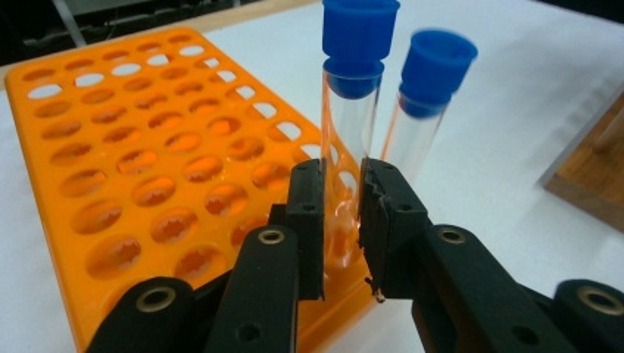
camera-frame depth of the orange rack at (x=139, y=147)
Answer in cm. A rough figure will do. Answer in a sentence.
I'd estimate 15 cm.

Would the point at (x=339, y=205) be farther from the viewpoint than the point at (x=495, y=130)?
No.

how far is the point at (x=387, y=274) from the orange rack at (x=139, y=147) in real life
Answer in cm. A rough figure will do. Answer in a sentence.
It's about 13 cm.

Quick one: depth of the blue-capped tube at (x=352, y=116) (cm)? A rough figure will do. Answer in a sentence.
That's 7 cm.

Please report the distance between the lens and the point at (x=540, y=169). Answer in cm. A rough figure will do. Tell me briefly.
22 cm from the camera.

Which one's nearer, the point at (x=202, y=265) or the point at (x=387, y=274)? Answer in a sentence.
The closer one is the point at (x=387, y=274).

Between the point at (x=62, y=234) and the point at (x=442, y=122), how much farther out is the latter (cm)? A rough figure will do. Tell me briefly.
Something like 13 cm.

